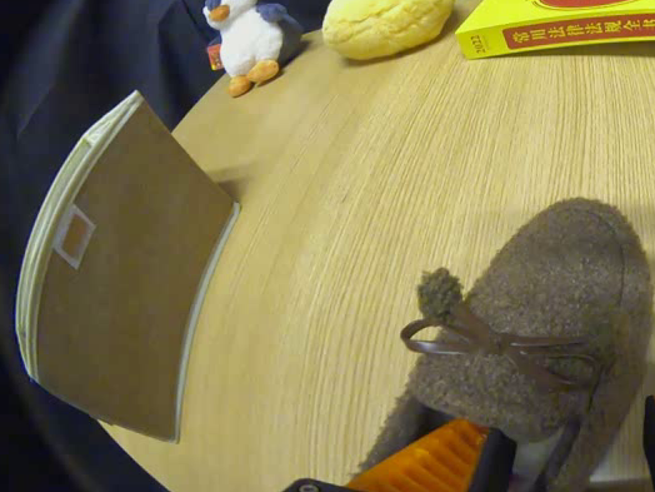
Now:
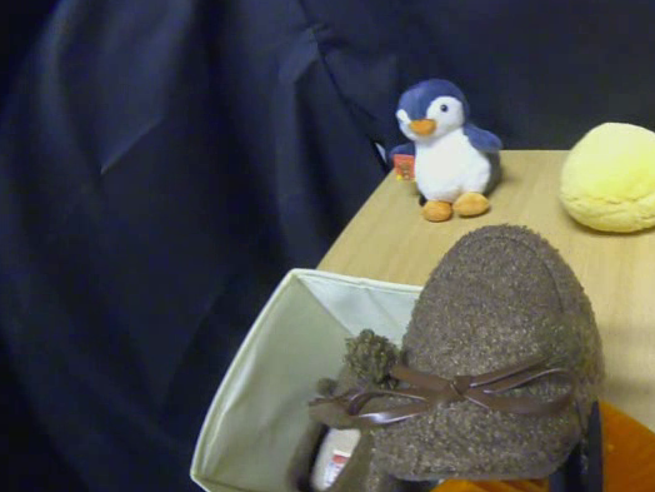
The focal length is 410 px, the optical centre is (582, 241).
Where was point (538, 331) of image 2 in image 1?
moved
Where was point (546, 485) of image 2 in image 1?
on the gripper
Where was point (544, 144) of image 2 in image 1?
hidden
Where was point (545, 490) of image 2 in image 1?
on the gripper
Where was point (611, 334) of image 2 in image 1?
[334, 148]
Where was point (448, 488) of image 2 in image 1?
on the gripper
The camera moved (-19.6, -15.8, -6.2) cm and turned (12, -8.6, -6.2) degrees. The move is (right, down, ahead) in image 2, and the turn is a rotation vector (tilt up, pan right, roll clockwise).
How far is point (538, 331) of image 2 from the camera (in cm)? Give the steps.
Match in image 1: it moved, so can't triangulate
Depth ≈ 13.0 cm
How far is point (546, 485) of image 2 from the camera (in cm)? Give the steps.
Match in image 1: it moves with the camera, so can't triangulate
Depth ≈ 8.9 cm
